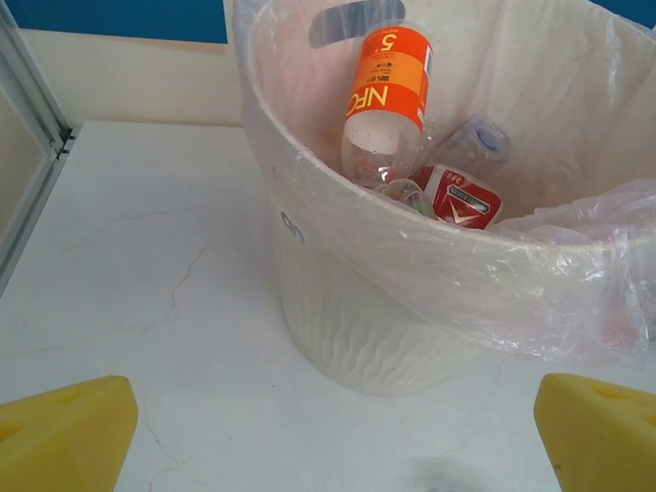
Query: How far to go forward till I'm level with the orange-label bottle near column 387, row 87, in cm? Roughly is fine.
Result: Approximately 23 cm.
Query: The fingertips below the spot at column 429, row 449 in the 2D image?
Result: No.
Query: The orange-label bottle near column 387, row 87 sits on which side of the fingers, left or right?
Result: Going by the photo, right.
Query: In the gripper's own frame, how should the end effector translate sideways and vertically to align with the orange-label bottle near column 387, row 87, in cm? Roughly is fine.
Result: Go 4 cm to the right and 5 cm up.
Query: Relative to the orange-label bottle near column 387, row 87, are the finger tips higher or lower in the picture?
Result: In the picture, the finger tips appear lower than the orange-label bottle near column 387, row 87.
